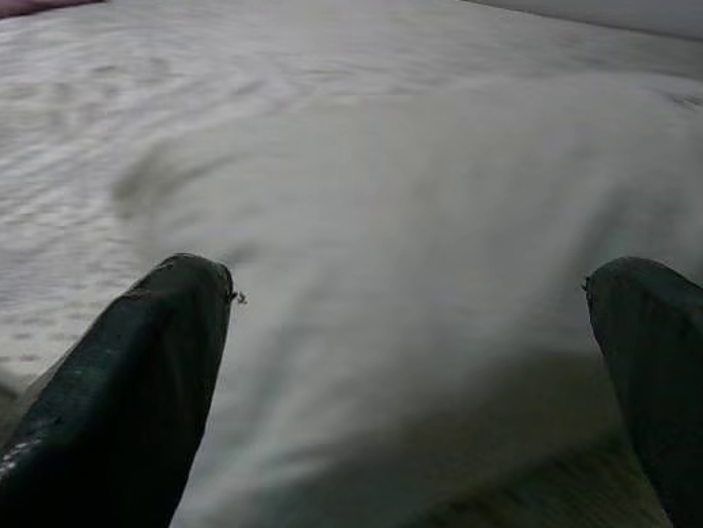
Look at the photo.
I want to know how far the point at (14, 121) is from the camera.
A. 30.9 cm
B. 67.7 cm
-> B
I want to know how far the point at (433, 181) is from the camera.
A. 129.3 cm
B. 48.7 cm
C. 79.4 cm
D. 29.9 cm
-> D
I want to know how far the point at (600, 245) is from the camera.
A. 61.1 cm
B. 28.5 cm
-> B
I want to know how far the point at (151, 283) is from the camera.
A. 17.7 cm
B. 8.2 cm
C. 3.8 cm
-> B
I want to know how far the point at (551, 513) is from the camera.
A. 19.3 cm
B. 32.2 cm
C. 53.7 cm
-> B
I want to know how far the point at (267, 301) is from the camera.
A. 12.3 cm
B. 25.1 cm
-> B
